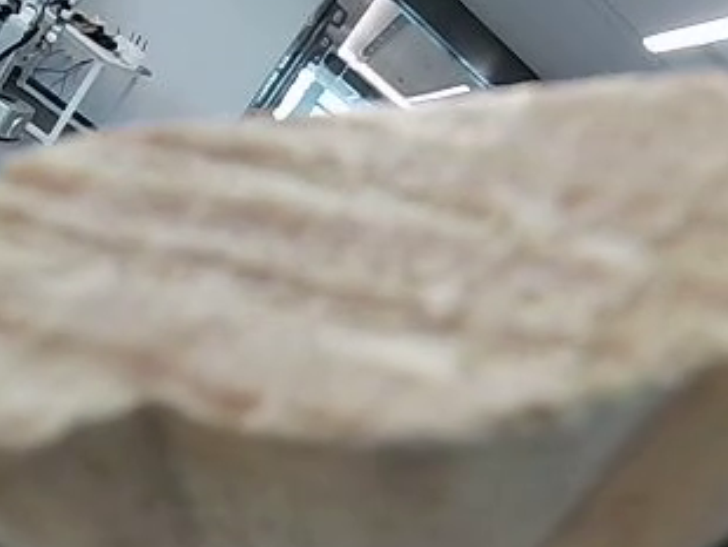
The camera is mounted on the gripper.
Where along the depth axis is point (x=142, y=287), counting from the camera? 45mm
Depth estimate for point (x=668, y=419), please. 45mm
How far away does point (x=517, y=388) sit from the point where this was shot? 41mm
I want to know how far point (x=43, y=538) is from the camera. 50mm
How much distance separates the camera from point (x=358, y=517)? 47mm
